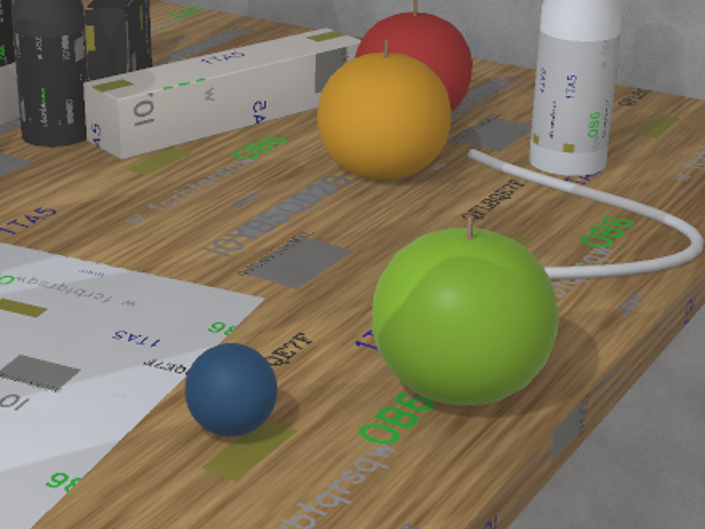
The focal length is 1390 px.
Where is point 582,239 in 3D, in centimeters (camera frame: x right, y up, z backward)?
(12.8, 1.4, -78.8)

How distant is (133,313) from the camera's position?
0.695 m

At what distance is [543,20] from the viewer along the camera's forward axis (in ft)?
2.785

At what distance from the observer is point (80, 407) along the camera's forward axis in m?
0.613

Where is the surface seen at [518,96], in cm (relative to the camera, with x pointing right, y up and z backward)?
(11.8, 12.0, -100.8)

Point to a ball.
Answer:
(231, 390)

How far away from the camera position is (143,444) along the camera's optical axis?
1.930 ft

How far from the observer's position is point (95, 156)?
34.98 inches

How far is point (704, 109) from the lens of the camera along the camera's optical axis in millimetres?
989

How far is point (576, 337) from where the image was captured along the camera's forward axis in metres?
0.685

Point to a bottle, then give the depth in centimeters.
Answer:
(577, 58), 84.1 centimeters

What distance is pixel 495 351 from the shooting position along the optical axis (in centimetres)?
58.5

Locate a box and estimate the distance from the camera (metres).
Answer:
(119,29), 0.953 metres
